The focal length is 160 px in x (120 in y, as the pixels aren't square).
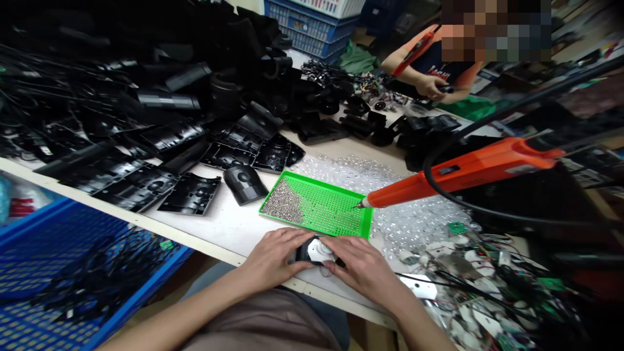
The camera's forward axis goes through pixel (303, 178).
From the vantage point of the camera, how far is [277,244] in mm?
261

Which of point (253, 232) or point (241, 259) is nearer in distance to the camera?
point (241, 259)

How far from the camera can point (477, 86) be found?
7.967ft

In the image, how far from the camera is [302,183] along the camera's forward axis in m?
0.400

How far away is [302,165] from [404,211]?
11.96 inches

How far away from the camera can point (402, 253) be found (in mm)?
350

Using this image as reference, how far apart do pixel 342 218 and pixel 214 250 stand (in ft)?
0.900

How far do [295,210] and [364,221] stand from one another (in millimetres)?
170

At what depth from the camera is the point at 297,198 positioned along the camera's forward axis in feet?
1.216

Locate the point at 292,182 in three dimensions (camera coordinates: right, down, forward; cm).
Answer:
(-2.7, 1.5, 39.5)

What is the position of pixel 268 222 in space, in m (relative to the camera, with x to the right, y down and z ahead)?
(-0.076, 0.131, 0.338)

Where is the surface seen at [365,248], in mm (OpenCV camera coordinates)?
(105, 158, 259)

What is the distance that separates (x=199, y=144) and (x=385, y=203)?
39.9cm

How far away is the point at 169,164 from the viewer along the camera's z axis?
30.8 cm

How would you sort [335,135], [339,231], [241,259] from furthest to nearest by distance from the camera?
[335,135], [339,231], [241,259]

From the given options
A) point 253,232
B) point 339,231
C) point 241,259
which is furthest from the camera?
point 339,231

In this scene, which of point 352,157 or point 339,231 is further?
point 352,157

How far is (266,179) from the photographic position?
0.400 metres

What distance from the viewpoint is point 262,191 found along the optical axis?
13.78 inches

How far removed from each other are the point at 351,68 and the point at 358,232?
2.274m

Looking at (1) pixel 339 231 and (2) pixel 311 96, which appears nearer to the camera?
(1) pixel 339 231

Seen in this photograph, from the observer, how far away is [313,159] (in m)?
0.450

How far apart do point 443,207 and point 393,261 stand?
0.747 feet
